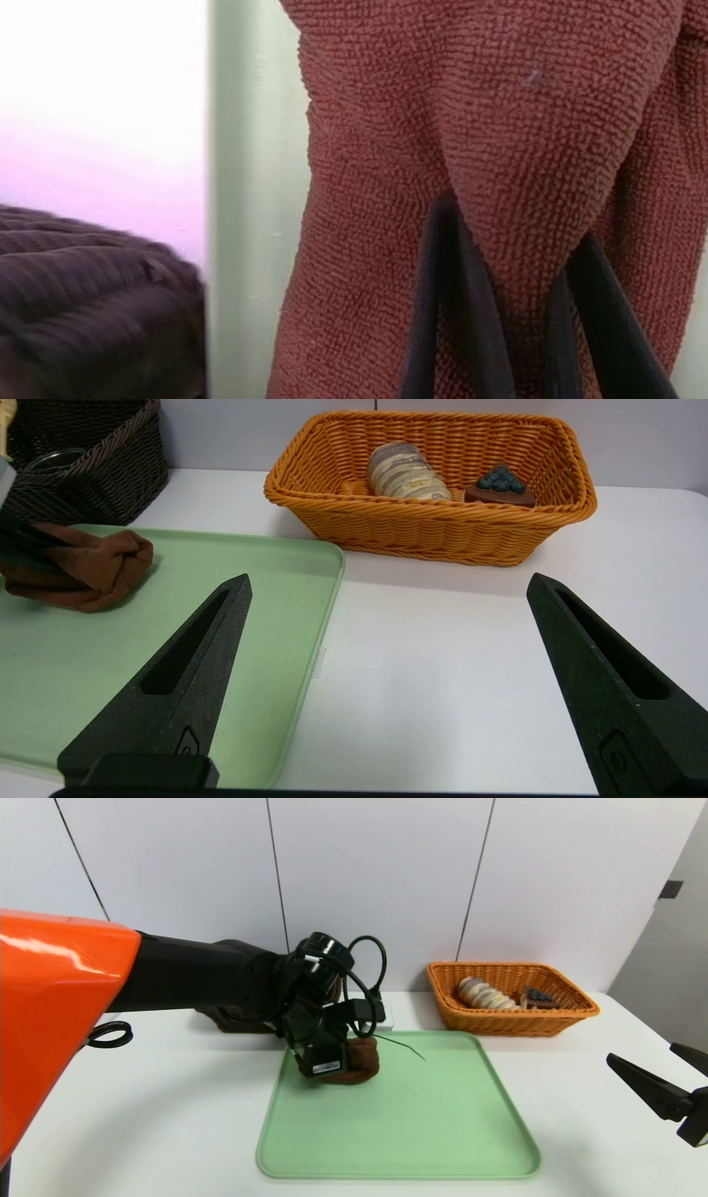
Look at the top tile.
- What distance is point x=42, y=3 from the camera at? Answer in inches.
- 9.4 in
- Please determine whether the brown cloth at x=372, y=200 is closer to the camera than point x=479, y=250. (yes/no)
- no
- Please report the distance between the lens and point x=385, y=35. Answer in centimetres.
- 10.9 cm
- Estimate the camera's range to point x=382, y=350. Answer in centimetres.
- 12.8 cm
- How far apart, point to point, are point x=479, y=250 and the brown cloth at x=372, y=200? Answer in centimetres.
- 2.9 cm
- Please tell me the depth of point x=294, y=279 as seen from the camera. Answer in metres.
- 0.142 m
